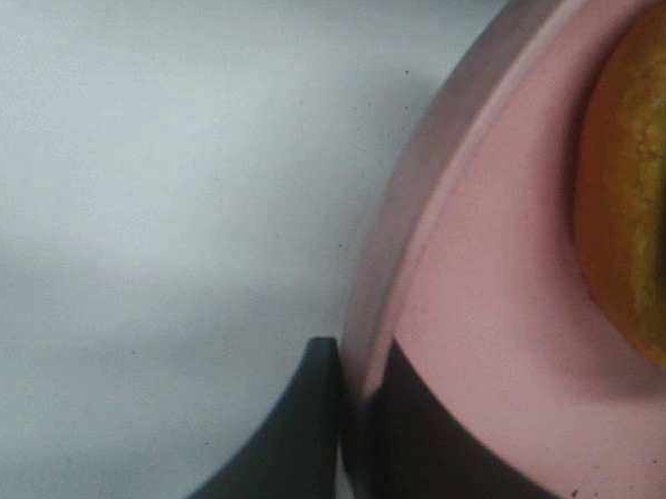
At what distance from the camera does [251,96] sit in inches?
7.88

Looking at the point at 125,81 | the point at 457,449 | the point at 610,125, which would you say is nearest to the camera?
the point at 457,449

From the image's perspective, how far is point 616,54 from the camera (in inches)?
4.69

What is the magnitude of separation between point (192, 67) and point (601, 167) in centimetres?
13.1

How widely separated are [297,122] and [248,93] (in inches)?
0.87

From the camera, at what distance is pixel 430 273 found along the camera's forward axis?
0.395 feet

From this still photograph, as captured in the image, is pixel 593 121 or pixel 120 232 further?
pixel 120 232

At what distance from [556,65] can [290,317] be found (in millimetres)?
143

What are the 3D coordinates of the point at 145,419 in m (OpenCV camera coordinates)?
(-0.065, 0.059, 0.200)

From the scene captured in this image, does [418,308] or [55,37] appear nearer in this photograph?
[418,308]

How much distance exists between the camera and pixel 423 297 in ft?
0.398

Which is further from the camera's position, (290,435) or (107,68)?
(107,68)

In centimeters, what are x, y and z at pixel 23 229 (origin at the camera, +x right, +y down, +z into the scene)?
(-9.0, -0.6, 16.6)

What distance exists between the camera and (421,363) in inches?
4.94

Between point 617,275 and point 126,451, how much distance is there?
0.545ft

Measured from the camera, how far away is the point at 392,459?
78 millimetres

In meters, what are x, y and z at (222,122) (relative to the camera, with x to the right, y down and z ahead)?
(-0.039, -0.045, 0.196)

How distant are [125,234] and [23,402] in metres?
0.059

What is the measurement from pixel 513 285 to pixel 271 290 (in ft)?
0.352

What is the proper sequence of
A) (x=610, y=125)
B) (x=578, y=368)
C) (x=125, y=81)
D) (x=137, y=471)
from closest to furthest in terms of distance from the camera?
(x=610, y=125) < (x=578, y=368) < (x=125, y=81) < (x=137, y=471)

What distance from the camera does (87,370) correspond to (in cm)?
18.5

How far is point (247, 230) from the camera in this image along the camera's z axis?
0.206 metres

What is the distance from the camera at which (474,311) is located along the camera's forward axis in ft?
0.428
